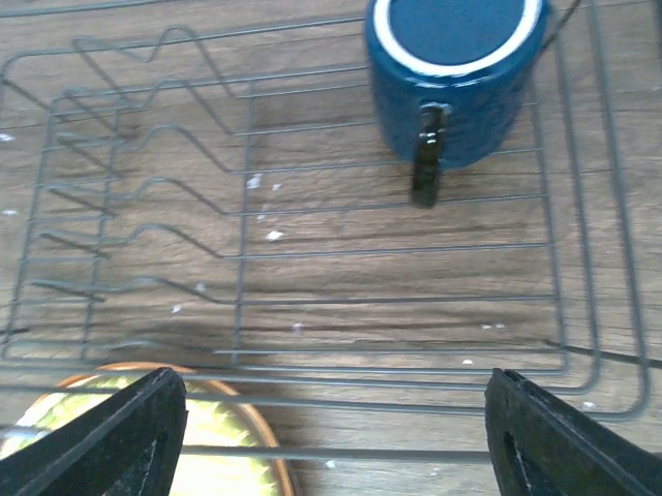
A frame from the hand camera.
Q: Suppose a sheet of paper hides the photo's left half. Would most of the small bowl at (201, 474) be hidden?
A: yes
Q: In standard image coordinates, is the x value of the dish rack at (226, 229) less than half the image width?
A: yes
